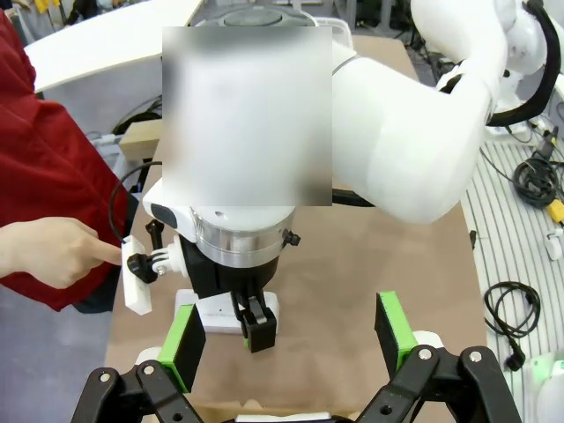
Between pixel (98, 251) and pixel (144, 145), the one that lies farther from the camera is pixel (144, 145).
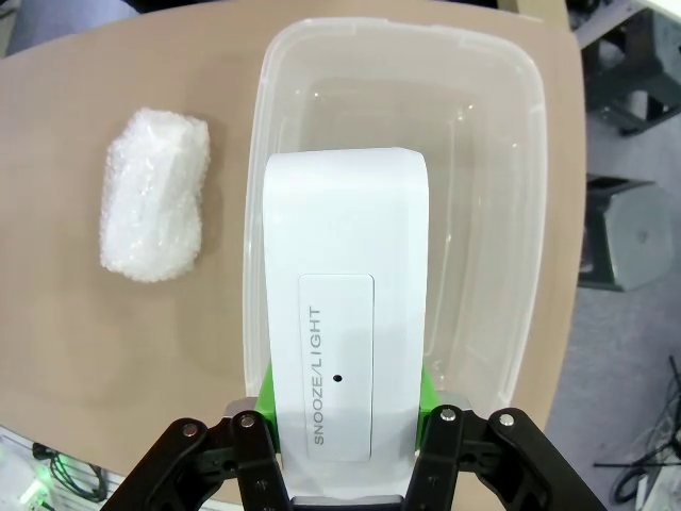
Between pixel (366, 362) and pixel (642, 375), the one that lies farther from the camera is pixel (642, 375).
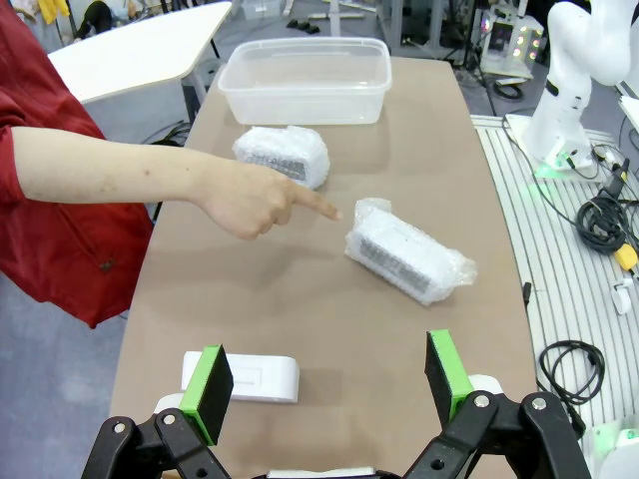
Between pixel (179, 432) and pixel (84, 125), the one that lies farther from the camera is pixel (84, 125).
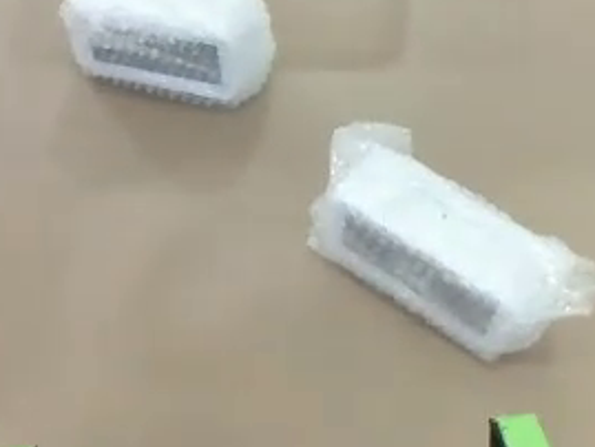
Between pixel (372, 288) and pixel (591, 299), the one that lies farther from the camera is pixel (372, 288).
